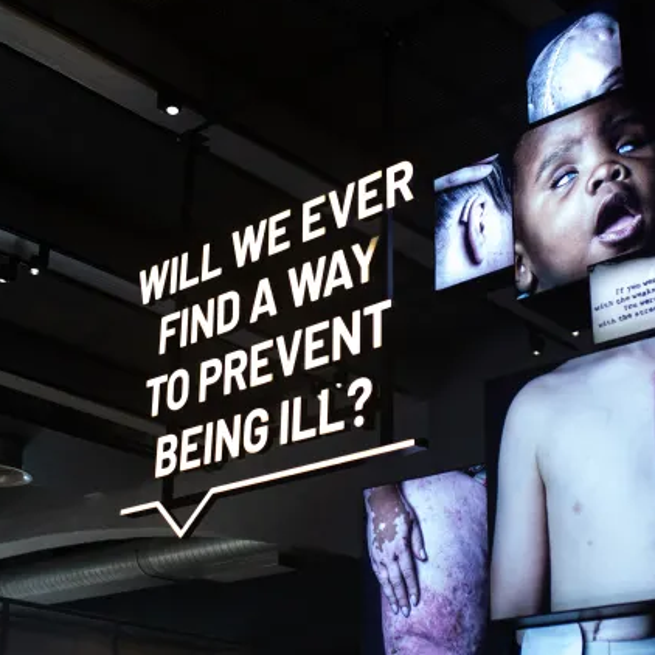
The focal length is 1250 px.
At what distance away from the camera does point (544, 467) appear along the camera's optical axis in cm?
555

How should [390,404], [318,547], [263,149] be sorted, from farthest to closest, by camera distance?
[318,547]
[263,149]
[390,404]

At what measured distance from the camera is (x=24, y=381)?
384 inches

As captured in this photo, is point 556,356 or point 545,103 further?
point 556,356

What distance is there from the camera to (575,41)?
5.87 meters

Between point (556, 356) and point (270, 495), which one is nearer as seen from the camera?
point (556, 356)

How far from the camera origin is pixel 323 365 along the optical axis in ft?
17.8

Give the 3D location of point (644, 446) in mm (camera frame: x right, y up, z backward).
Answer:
(1319, -493, -5204)

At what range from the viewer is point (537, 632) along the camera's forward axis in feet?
18.8

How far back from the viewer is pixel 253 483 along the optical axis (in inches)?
214

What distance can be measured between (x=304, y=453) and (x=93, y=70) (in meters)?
4.88

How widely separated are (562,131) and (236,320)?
177 cm

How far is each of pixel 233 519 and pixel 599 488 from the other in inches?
252

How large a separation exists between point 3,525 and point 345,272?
8.89 meters

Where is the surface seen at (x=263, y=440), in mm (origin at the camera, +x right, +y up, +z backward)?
(-284, -495, -5511)

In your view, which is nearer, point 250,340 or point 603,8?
point 603,8

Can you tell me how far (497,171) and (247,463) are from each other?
5385 mm

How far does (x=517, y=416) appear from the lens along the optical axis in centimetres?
573

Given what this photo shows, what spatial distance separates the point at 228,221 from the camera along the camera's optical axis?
817 cm

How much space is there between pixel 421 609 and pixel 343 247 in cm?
287

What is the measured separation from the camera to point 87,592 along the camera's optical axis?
47.1 ft

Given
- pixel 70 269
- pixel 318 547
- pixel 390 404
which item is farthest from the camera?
pixel 318 547

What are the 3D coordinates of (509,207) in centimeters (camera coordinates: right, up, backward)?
(90, 59, -618)
